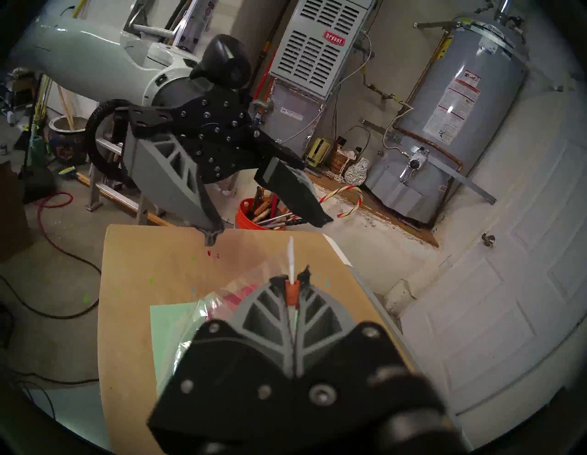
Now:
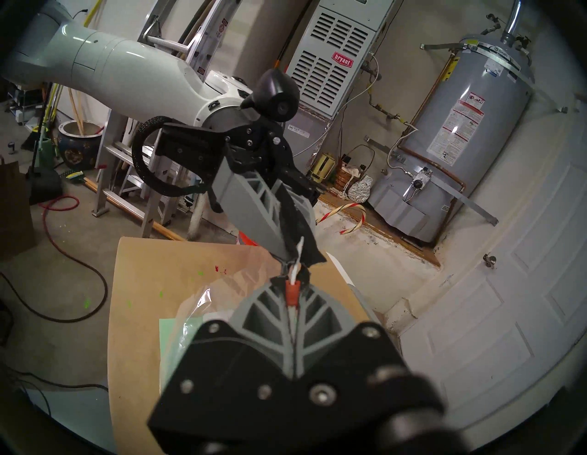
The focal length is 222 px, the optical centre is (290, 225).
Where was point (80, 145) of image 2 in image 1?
[71, 140]
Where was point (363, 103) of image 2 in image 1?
[357, 83]
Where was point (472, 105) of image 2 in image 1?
[467, 83]
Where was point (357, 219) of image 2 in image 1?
[354, 201]
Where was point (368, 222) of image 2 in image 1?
[365, 204]
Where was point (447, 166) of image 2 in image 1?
[443, 145]
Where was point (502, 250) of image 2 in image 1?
[501, 228]
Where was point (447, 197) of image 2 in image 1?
[444, 176]
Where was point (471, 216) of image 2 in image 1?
[469, 196]
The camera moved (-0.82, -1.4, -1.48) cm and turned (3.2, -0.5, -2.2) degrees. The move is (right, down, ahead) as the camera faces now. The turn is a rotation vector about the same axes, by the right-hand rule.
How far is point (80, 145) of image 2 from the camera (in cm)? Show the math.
Same point in image 1: (71, 140)
Lens distortion: too large to triangulate
Estimated depth ≈ 132.3 cm
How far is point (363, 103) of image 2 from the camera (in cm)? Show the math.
Same point in image 1: (357, 83)
Lens distortion: too large to triangulate
Estimated depth ≈ 173.0 cm
